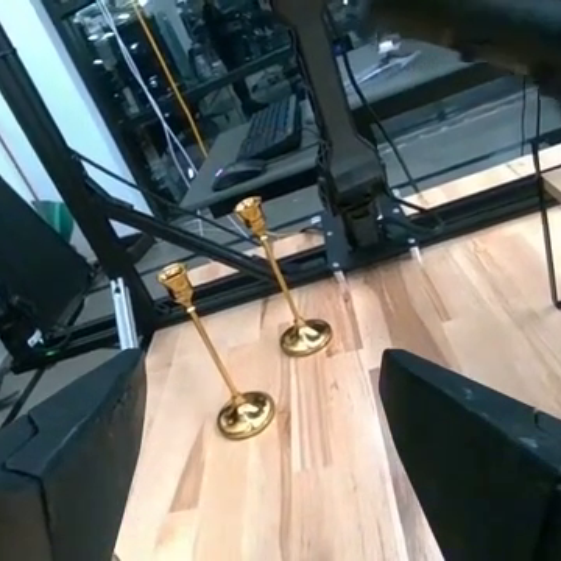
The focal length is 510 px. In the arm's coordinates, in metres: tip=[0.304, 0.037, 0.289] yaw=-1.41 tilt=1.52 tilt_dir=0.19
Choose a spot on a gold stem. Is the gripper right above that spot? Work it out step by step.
Gold stem: at (192, 312)
Spot straight below the gripper: below the picture
Gap right in the picture ≈ -0.107 m
Gap up in the picture ≈ 0.348 m
Picture right, in the arm's axes = (cos(yaw), sin(yaw)) = (cos(-1.41), sin(-1.41)) = (0.160, -0.987)
Picture up, in the arm's axes = (-sin(yaw), cos(yaw)) = (0.987, 0.160)
Move = gap right · picture right + gap up · picture up = -0.107 · (0.160, -0.987) + 0.348 · (0.987, 0.160) = (0.326, 0.161) m
Target = tip + move = (0.304, 0.037) + (0.326, 0.161) = (0.630, 0.198) m
Length of the move = √(0.326² + 0.161²) = 0.364 m
Lined up (within 0.02 m)? 0.364 ≥ 0.02, so no
